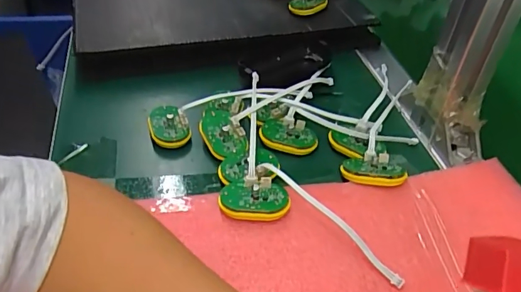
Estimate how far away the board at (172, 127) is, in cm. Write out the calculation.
Endpoints: (148, 127), (190, 127)
Physical size: about 4.0 cm
Size in the image = 190 - 148 = 42 px
Focal length: about 450 px
Distance = focal length * physical size / size in the image = 450 * 4.0 / 42 = 42.9 cm
